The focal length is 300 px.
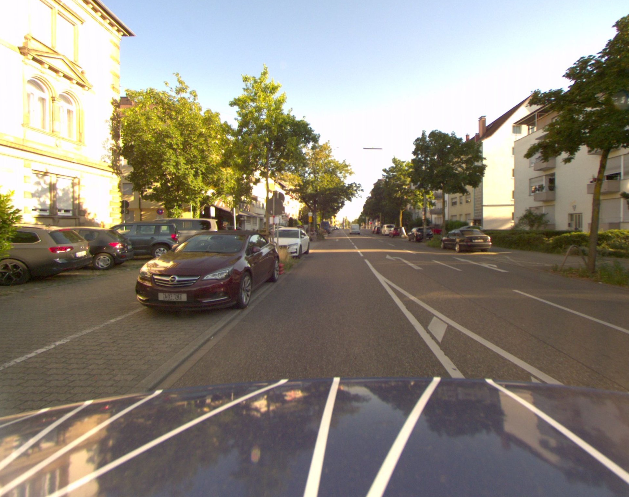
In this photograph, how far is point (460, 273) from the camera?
10.1 metres

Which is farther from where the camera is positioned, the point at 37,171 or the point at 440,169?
the point at 440,169

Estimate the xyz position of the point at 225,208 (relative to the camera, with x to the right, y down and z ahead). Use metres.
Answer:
(-9.06, -4.18, 31.40)

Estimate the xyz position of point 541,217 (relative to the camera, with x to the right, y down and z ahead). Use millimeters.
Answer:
(21019, -2796, 25531)

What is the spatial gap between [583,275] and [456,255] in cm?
827

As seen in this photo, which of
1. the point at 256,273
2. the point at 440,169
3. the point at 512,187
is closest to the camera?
the point at 256,273

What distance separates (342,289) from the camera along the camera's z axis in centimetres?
779

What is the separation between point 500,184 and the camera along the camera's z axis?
34.8 metres

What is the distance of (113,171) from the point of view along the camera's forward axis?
1735 cm

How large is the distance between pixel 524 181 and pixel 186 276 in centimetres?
3354

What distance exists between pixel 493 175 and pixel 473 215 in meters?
5.75

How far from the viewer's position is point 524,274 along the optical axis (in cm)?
1004

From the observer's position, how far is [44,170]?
13679mm

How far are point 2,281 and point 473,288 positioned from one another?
11.5m

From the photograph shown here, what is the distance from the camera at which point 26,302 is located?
271 inches

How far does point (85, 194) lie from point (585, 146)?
21481mm

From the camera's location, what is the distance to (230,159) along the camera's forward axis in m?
12.3

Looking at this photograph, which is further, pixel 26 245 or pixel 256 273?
pixel 26 245

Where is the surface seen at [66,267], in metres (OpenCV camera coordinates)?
(-6.38, 0.46, 8.32)

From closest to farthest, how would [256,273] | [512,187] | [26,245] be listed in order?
[256,273]
[26,245]
[512,187]

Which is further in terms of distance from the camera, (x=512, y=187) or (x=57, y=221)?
(x=512, y=187)

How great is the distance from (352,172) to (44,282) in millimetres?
30071

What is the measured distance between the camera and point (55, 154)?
553 inches
